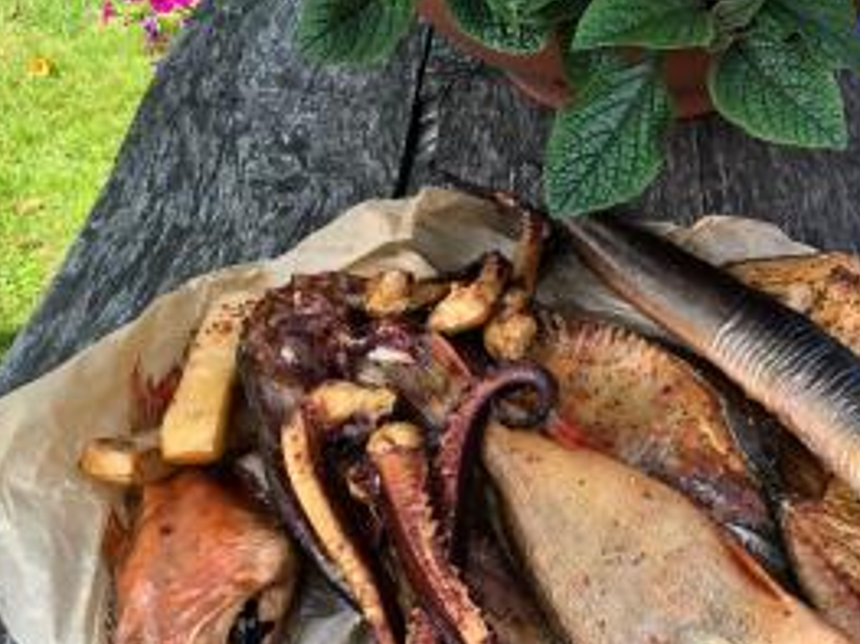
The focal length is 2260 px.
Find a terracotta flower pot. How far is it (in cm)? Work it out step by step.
Pixel: (554, 73)
Opposite edges: (416, 8), (711, 99)
Apparent size = √((711 − 416)² + (99 − 8)²) = 309 px
Real size ≈ 20.7 cm
Distance from the camera = focal length × real size ÷ apparent size = 2260 × 20.7 ÷ 309 = 151.4 cm
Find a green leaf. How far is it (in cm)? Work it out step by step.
Pixel: (609, 142)
Opposite edges: (560, 214), (655, 63)
Apparent size = √((655 − 560)² + (214 − 63)²) = 178 px
Real size ≈ 10.3 cm
Distance from the camera = focal length × real size ÷ apparent size = 2260 × 10.3 ÷ 178 = 130.8 cm
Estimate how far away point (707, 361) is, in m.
1.311
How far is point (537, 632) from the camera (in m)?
1.197
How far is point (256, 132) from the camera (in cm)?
158.5
